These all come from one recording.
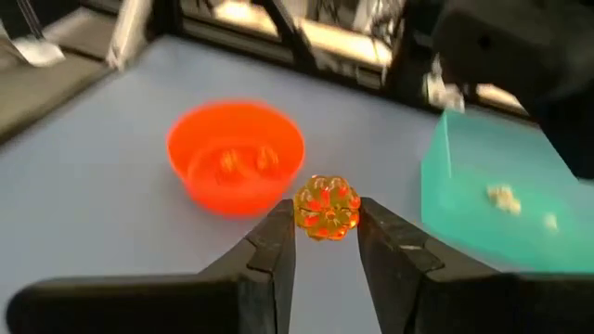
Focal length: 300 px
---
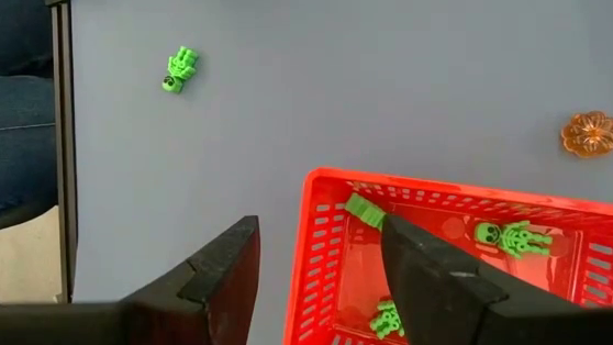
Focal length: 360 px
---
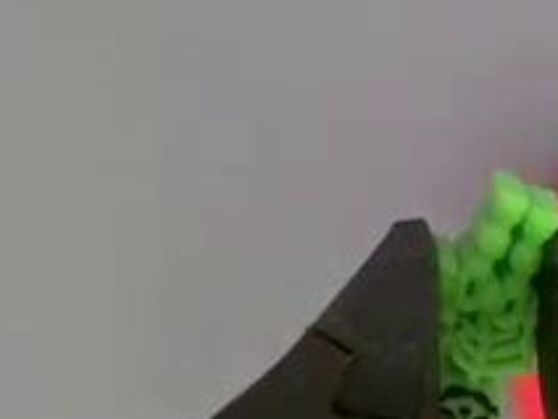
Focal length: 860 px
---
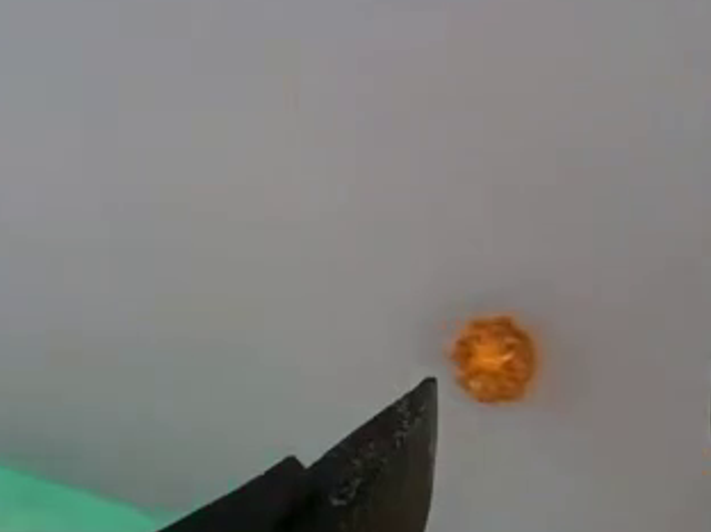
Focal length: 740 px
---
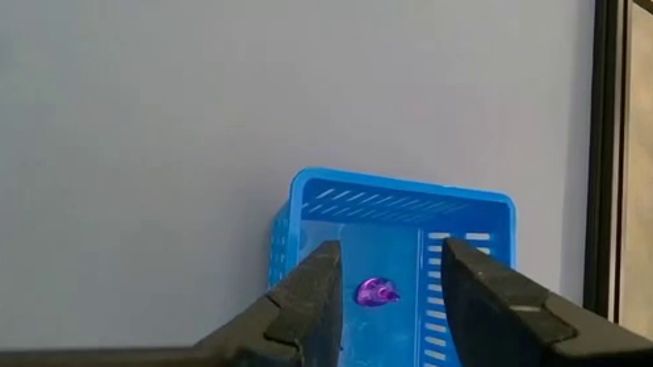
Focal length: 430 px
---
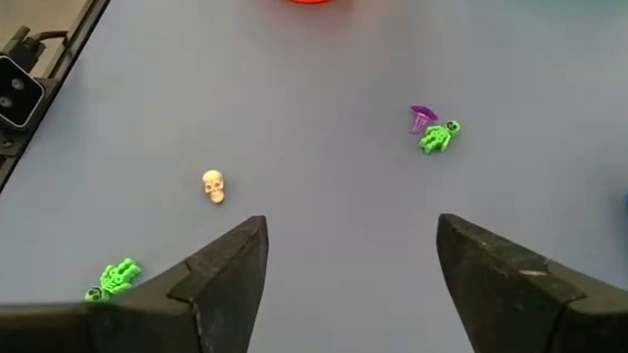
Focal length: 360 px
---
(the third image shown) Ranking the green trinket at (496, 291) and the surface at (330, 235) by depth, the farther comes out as the surface at (330, 235).
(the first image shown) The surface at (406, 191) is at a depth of 31.6 cm.
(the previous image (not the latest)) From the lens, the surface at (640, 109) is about 178.3 cm away.
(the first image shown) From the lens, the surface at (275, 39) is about 46.7 cm away.
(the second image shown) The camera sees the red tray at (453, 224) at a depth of 20.3 cm.
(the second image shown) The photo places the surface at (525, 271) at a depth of 19.2 cm.
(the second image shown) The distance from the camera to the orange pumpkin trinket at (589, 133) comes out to 18.3 cm.
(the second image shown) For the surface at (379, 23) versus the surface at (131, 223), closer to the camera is the surface at (379, 23).
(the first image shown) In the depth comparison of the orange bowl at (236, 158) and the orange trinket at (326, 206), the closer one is the orange trinket.
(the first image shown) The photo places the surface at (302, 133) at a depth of 35.7 cm.
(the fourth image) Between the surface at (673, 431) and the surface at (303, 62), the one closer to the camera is the surface at (673, 431).
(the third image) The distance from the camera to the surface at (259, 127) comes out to 22.4 cm.
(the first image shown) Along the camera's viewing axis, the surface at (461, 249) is 27.5 cm out.
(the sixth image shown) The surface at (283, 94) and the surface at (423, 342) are 21.9 cm apart.
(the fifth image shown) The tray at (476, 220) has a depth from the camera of 20.5 cm.
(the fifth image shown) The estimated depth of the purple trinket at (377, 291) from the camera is 21.4 cm.
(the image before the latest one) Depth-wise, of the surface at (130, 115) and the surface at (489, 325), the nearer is the surface at (489, 325).
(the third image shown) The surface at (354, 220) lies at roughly 24.1 cm from the camera.
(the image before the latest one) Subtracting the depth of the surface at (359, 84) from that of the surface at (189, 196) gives -4.3 cm.
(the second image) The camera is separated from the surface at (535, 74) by 19.6 cm.
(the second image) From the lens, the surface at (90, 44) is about 29.4 cm away.
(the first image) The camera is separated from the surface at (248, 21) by 48.6 cm.
